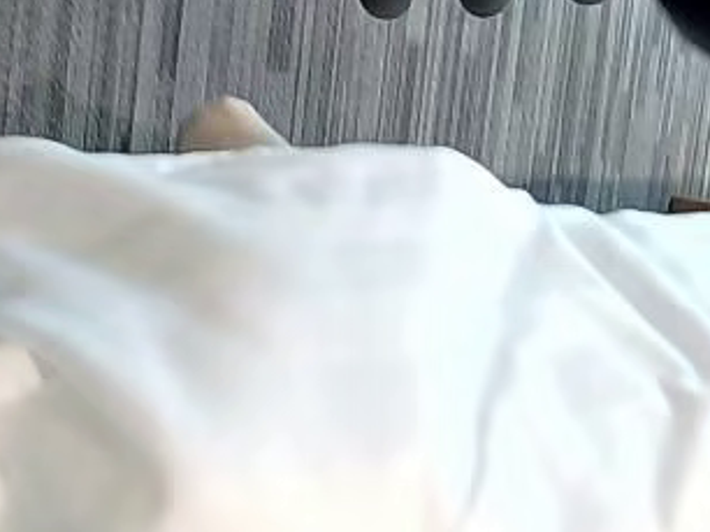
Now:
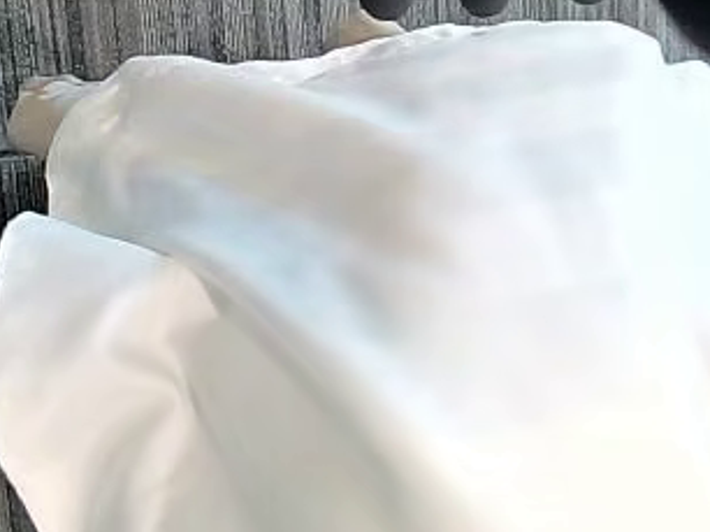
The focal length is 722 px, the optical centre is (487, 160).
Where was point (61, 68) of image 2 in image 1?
out of view
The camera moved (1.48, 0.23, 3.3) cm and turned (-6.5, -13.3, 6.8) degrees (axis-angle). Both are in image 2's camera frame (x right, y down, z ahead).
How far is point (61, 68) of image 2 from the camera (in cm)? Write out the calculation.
Same point in image 1: out of view, so can't triangulate
Estimated depth ≈ 58.8 cm
